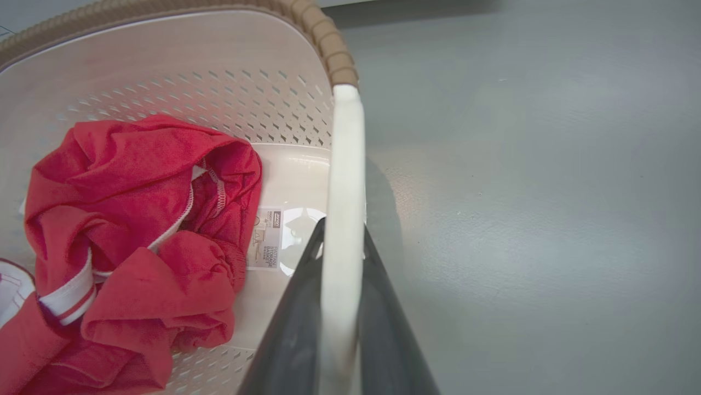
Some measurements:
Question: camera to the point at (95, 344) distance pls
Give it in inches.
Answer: 5.4 in

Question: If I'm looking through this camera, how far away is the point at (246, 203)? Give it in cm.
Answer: 21.2 cm

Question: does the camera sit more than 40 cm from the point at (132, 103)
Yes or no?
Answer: no

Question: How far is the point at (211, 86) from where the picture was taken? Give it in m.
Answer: 0.181 m

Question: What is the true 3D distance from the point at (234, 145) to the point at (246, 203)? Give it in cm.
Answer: 4.4 cm

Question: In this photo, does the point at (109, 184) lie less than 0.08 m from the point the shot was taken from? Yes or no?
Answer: no

